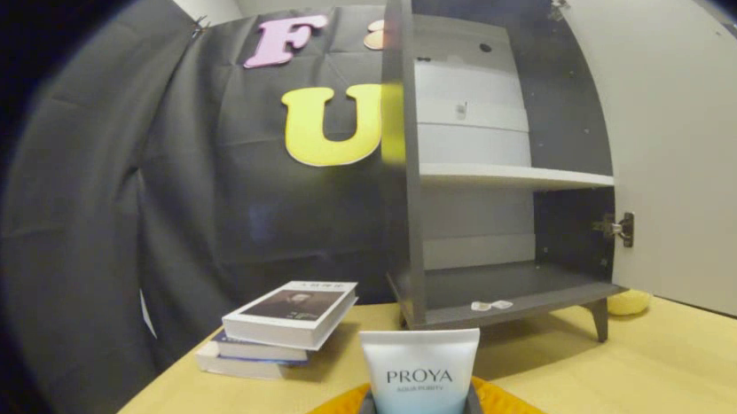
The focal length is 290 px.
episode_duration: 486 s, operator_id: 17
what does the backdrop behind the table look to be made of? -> Black fabric
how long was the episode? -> The episode lasted 486 s.
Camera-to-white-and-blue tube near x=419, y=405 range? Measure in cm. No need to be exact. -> Roughly 9 cm.
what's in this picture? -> A tabletop scene with an open, empty-looking cabinet, a small stack of books and a tube held up close to the camera, in front of a dark backdrop with colourful letters.
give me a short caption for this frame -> Gripper with tube facing an open cabinet
